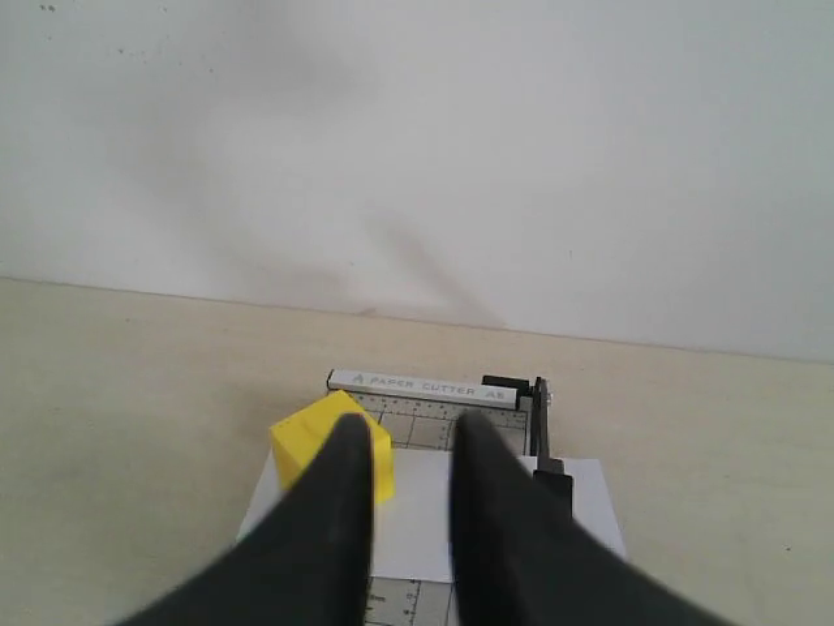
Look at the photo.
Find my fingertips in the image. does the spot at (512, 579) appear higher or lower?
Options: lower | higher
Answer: lower
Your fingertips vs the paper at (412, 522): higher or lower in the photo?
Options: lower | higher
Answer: higher
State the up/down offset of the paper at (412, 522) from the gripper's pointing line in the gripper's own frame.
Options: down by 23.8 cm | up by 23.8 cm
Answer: down by 23.8 cm
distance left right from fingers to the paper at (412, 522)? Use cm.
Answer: Right by 0.2 cm.
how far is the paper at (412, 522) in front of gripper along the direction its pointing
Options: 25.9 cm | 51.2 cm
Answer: 25.9 cm
